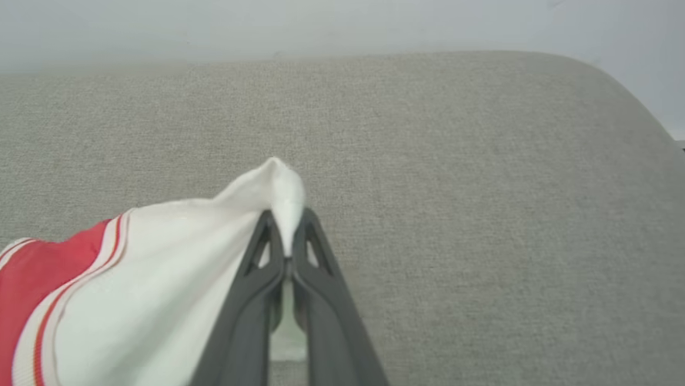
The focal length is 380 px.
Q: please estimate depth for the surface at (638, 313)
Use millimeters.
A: The depth is 226 mm.
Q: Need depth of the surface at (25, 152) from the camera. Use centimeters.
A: I'd say 25.8 cm.
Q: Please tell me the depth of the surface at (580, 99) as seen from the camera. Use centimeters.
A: 34.9 cm.
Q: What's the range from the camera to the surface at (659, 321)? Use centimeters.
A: It's about 22.5 cm away.
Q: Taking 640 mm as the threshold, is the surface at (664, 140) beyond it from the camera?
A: no
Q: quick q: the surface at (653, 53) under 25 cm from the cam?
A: no
